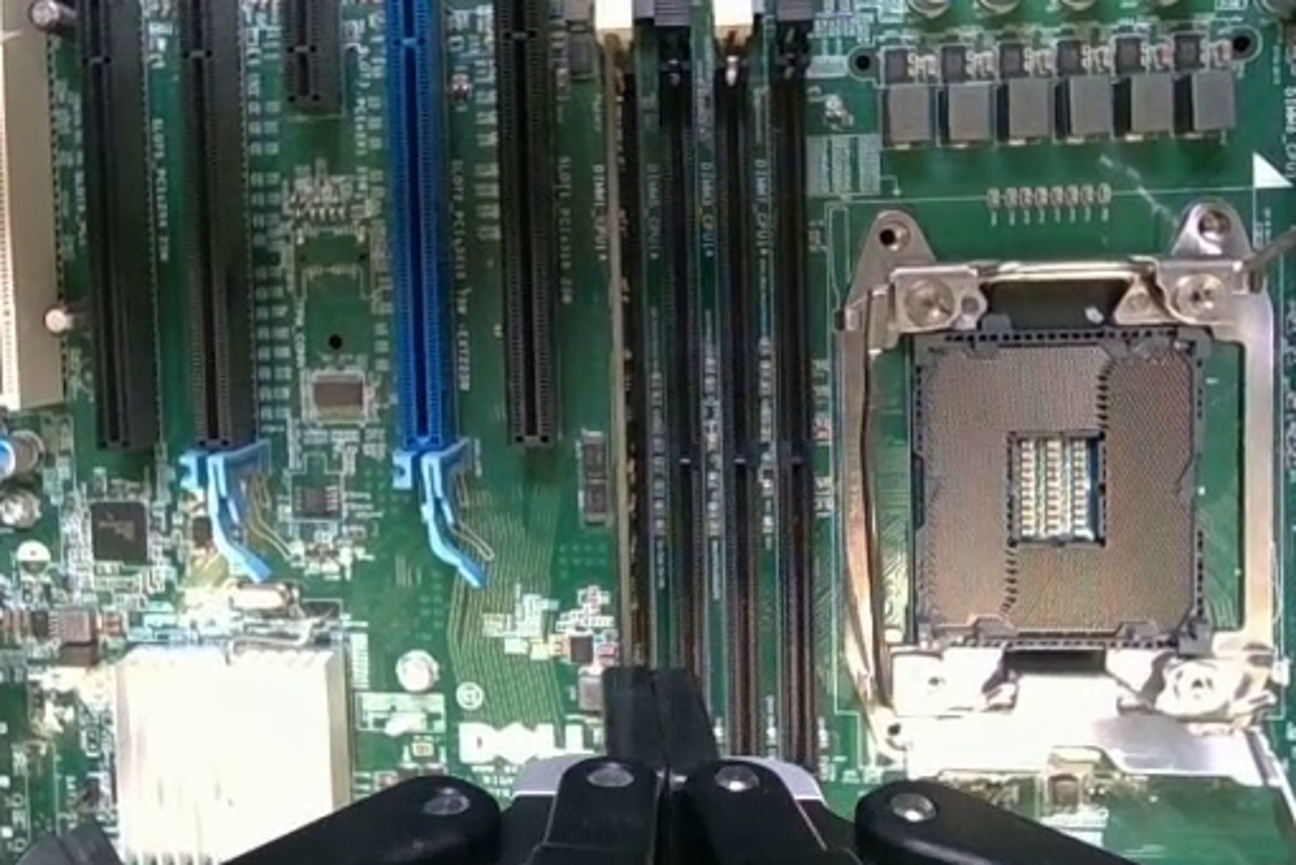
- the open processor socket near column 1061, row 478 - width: 8 cm.
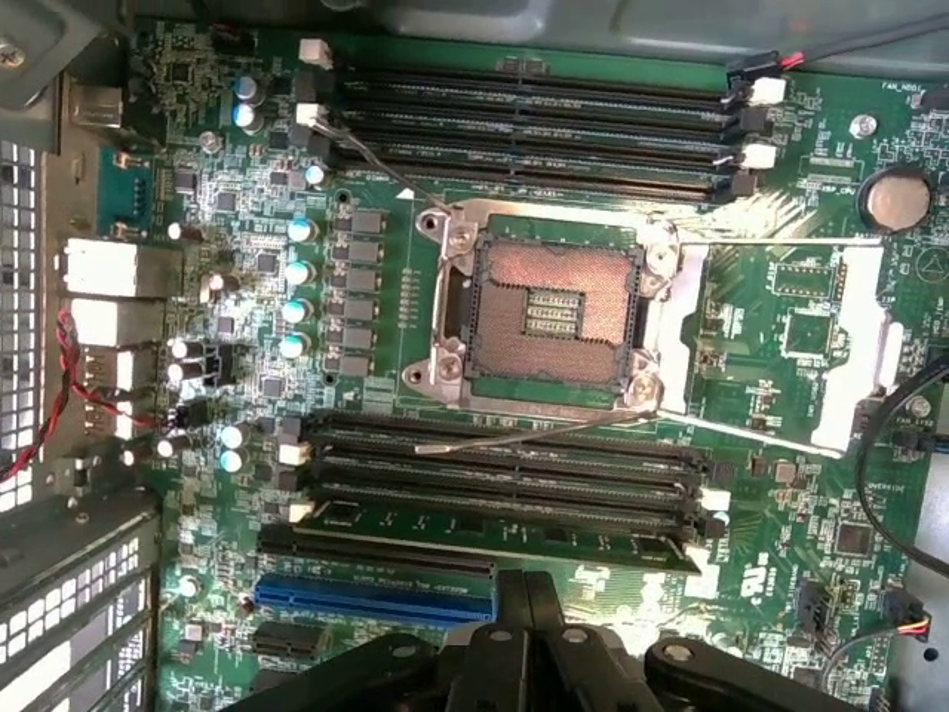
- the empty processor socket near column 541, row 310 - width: 6 cm.
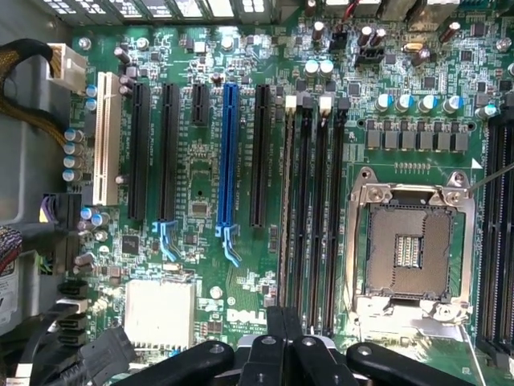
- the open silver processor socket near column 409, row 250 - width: 8 cm.
